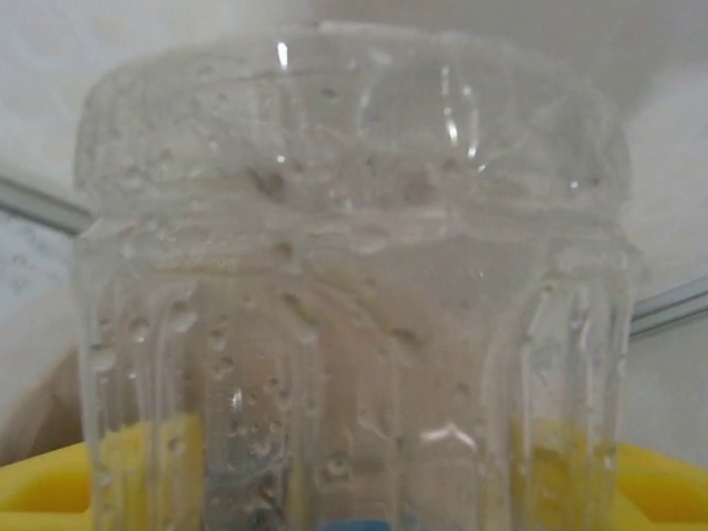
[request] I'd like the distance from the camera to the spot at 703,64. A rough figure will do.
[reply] 14 inches
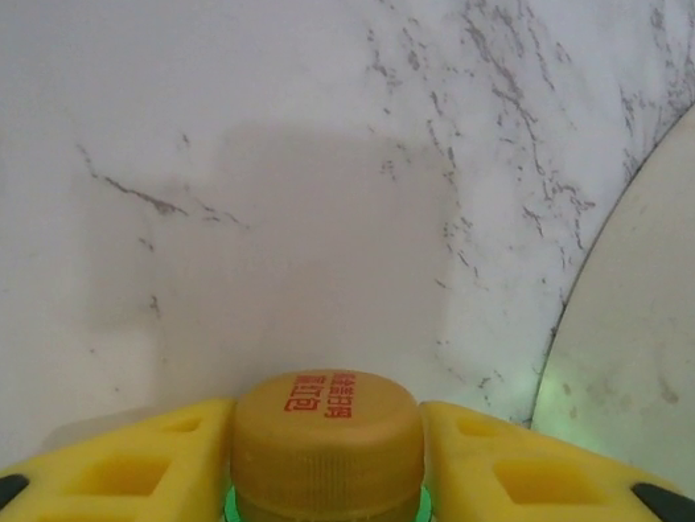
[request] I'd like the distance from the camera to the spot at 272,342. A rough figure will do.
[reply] 4 inches
